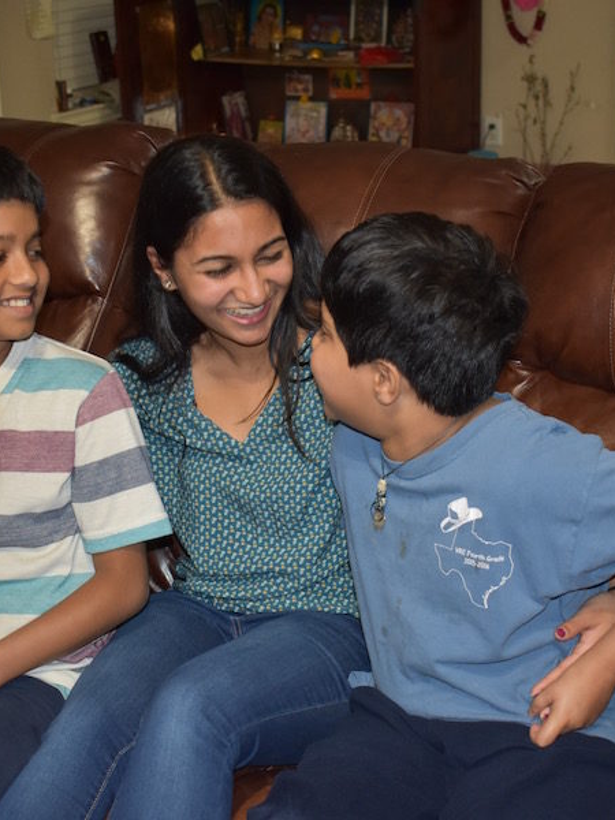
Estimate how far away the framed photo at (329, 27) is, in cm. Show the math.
Edges: (304, 28), (348, 28)
Real size ~ 16.7 cm
Size in pixels = 348 - 304 = 44 px
Focal length ~ 1280 px
Depth = focal length * real size / size in pixels = 1280 * 16.7 / 44 = 485.8 cm
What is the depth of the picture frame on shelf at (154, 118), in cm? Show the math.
Edges: (136, 114), (178, 114)
Real size ~ 16.6 cm
Size in pixels = 178 - 136 = 42 px
Depth = focal length * real size / size in pixels = 1280 * 16.6 / 42 = 505.9 cm
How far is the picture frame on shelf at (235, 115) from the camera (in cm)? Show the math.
Edges: (235, 91), (244, 140)
Real size ~ 19.8 cm
Size in pixels = sqrt((244 - 235)**2 + (140 - 91)**2) = 50 px
Depth = focal length * real size / size in pixels = 1280 * 19.8 / 50 = 506.9 cm
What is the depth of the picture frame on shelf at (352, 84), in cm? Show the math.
Edges: (328, 84), (369, 84)
Real size ~ 15.4 cm
Size in pixels = 369 - 328 = 41 px
Depth = focal length * real size / size in pixels = 1280 * 15.4 / 41 = 480.8 cm
